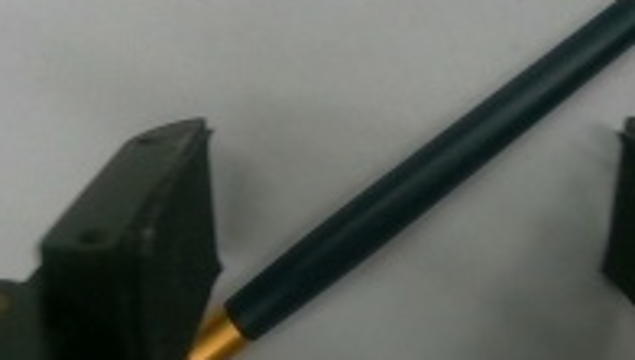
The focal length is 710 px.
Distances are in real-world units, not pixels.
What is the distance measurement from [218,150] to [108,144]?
0.017 m

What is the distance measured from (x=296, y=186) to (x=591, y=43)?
1.89 inches

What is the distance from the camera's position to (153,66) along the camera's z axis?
109mm

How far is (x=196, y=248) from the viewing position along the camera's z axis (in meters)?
0.087

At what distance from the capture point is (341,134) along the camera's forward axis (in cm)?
10.6

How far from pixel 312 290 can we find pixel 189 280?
0.025m

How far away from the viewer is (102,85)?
110 mm

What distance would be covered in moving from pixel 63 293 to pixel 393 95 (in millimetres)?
56

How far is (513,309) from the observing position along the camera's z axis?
10.5 centimetres

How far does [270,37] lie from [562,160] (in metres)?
0.047

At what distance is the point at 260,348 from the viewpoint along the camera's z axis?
0.110 meters

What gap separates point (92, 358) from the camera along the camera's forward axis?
69 millimetres

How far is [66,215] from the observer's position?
7.3 centimetres

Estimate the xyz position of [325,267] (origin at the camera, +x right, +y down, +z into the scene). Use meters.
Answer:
(0.001, 0.013, 0.103)

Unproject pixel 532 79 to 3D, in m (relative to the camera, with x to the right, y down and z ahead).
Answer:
(0.031, -0.014, 0.100)

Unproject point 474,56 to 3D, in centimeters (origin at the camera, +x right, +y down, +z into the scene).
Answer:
(2.3, -1.8, 10.4)

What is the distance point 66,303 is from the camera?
6.8 cm
